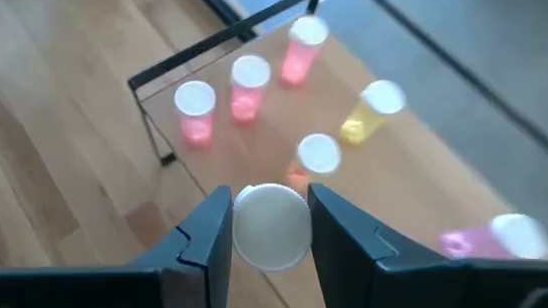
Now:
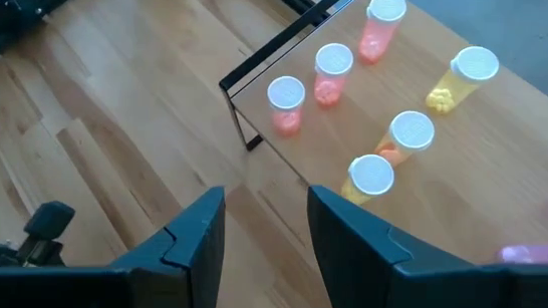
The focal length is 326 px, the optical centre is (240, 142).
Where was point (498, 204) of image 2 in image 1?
hidden
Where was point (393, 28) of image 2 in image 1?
[314, 53]
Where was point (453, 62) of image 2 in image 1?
[364, 93]
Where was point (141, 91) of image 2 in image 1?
[52, 87]
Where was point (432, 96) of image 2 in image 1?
[345, 127]
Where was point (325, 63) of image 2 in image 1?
[241, 75]
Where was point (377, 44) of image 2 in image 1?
[299, 68]
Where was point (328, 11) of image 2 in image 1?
[256, 29]
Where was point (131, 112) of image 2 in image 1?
[36, 108]
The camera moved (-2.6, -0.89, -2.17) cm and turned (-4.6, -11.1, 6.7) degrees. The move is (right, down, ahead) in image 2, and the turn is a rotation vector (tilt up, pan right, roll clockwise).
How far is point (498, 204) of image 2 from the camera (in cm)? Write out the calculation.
Match in image 1: hidden, so can't triangulate
Depth ≈ 24.8 cm
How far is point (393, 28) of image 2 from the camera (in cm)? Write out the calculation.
Match in image 1: (314, 53)
Lens distortion: small
Corrected for the turn = (314, 53) rotated by (4.6, 11.1, -6.7) degrees = (374, 5)
Shift in y = 5 − 28 = -23 px
Pixels from centre = 5 − 142 = -137 px
Depth = (focal length × move down − pixels from centre × move ahead) / shift = (326 × (-0.89) − (-137) × (-2.17)) / (-23) = (-290.14 − 297.29) / (-23) = -587.43 / (-23) = 25.5 cm
